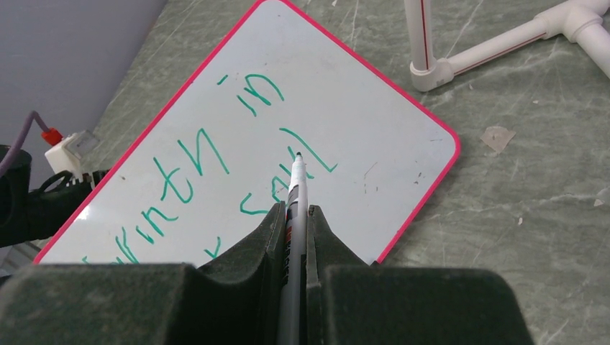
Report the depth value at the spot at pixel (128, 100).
Around 28.1 inches
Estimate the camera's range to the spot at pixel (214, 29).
Around 27.1 inches
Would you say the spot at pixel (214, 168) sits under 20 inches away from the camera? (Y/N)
Y
